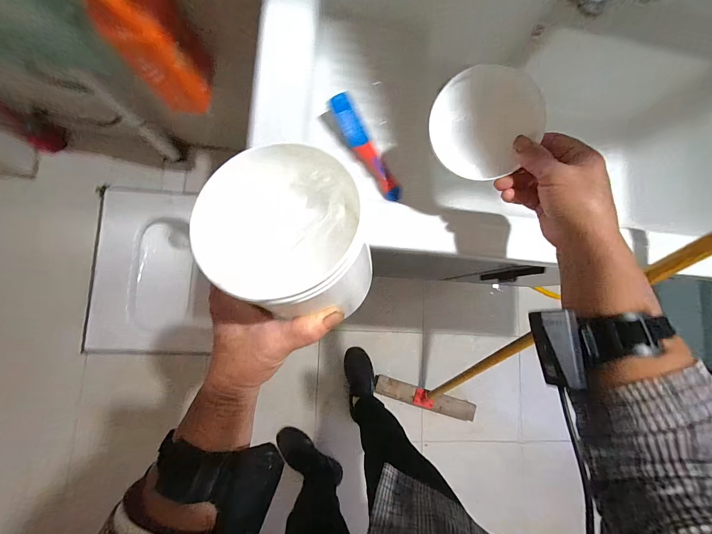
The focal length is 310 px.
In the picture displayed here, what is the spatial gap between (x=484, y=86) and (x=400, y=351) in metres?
0.937

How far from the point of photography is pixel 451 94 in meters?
0.336

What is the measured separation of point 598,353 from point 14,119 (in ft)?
5.626

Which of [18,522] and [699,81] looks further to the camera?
[18,522]

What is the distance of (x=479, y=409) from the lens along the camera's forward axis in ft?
3.531

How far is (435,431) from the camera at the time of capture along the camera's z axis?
110.3 cm

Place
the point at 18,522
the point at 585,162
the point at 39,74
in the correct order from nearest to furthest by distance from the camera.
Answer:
the point at 585,162, the point at 39,74, the point at 18,522

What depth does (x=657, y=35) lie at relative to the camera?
47.8 cm

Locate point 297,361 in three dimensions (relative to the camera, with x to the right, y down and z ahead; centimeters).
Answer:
(-20.9, 33.8, 111.6)

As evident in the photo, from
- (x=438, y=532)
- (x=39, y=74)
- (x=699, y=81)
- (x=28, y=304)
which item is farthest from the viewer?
(x=28, y=304)

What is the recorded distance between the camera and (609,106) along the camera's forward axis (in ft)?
1.855

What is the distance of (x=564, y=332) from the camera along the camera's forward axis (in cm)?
27.4

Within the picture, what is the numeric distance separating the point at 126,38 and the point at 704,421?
3.016ft

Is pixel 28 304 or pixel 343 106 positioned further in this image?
pixel 28 304

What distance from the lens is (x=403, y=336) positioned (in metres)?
1.134

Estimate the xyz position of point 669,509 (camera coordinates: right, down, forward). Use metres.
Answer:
(0.202, 0.157, 0.202)

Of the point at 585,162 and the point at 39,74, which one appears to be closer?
the point at 585,162

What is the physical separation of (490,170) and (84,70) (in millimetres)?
975

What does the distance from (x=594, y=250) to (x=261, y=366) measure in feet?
0.976

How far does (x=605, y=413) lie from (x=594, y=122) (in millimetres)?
570

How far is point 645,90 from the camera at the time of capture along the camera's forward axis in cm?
52.6

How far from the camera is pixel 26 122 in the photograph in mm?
1101

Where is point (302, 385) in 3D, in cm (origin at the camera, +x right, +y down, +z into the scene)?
(-19.0, 41.9, 110.4)
